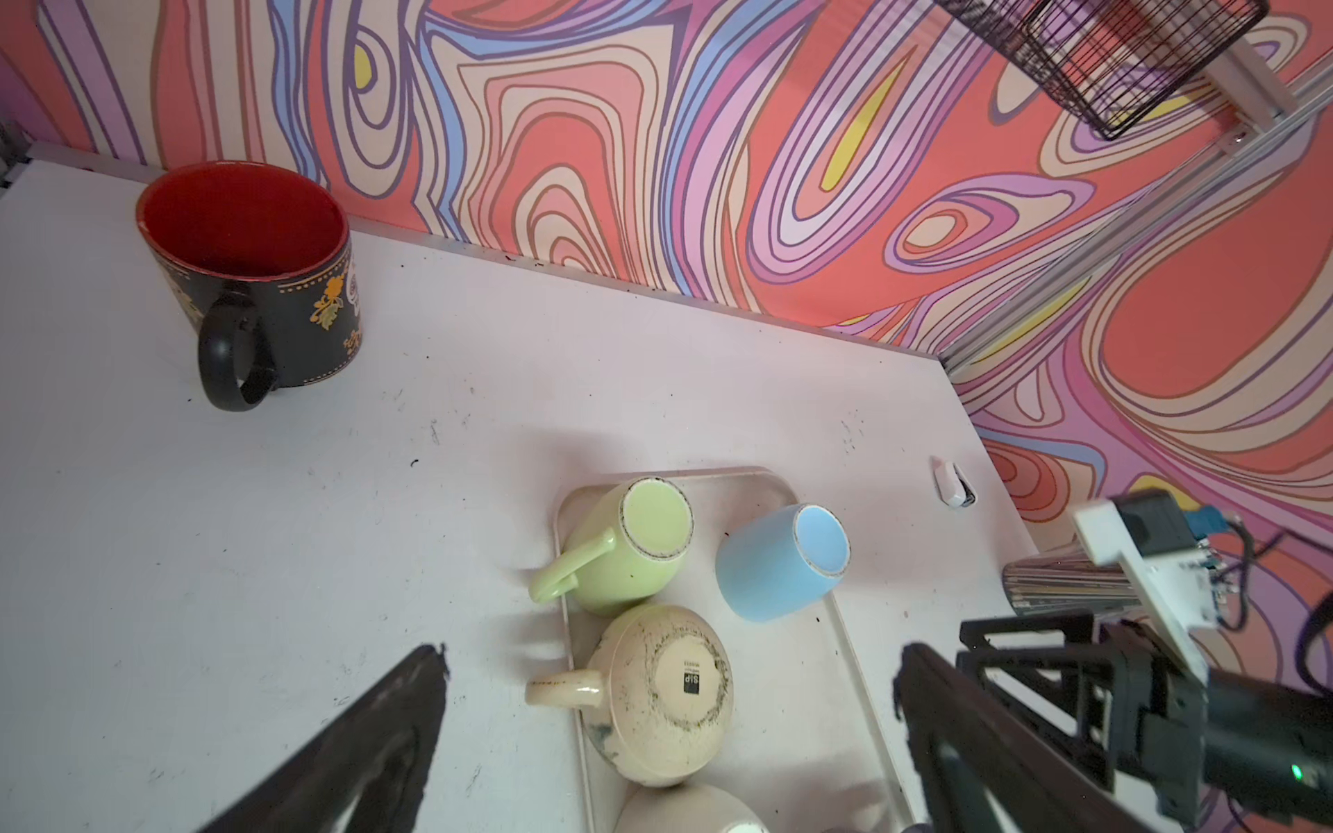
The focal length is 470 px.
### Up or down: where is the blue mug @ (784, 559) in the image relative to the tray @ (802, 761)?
up

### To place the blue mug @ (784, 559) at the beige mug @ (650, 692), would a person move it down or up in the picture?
down

